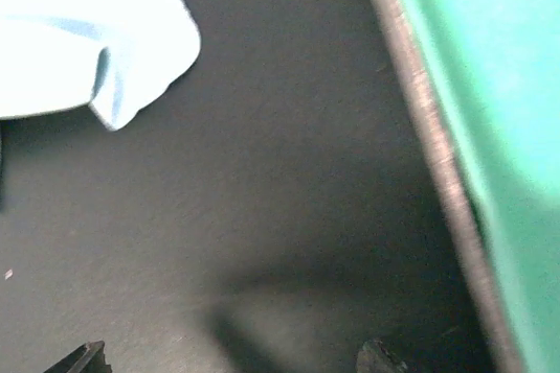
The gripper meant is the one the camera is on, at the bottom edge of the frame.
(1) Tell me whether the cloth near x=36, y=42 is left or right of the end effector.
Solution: Left.
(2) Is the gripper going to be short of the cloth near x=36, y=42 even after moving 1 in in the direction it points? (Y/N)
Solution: Y.
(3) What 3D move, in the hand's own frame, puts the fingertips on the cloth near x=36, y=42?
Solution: Left 2.4 in / up 2.6 in / forward 2.4 in.
